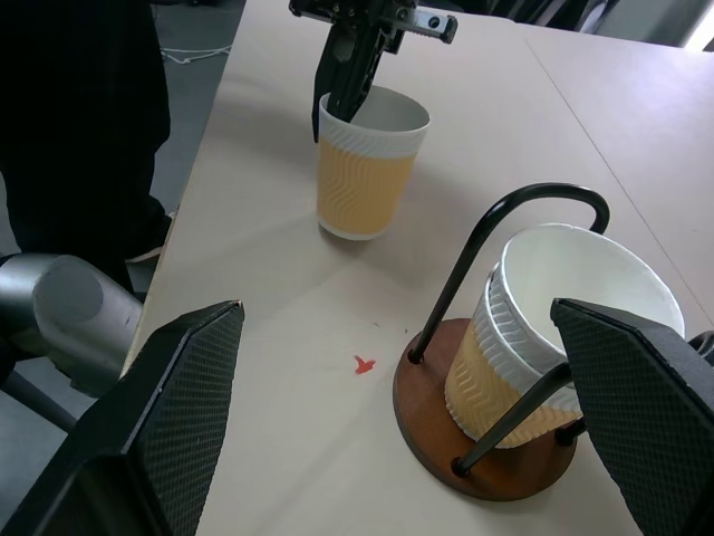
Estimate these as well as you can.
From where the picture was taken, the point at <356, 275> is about 11.9 inches away.
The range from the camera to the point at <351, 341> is 10.6 inches.
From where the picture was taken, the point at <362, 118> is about 11.6 inches away.
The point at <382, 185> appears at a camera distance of 10.7 inches.
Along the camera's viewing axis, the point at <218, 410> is 3.3 inches out.
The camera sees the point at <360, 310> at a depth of 11.2 inches.
